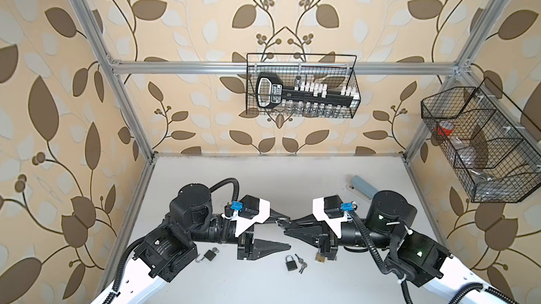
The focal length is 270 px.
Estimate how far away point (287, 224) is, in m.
0.53
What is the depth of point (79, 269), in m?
0.81
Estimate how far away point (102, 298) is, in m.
0.43
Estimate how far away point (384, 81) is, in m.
0.99
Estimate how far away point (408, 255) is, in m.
0.47
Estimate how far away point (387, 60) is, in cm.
92.7
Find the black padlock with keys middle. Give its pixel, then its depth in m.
(291, 265), 0.898 m
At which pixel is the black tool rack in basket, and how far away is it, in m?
(271, 93), 0.864 m
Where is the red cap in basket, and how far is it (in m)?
(445, 128), 0.896 m
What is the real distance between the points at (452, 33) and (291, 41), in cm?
50.8
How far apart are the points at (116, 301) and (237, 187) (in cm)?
26.0
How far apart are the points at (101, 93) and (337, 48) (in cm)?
81.1
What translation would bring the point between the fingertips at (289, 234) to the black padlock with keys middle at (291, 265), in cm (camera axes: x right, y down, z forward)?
4.2, 17.1, 35.7
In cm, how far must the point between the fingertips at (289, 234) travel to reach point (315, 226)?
5.6
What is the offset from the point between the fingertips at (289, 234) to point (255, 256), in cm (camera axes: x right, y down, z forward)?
-6.8, 4.0, -1.1
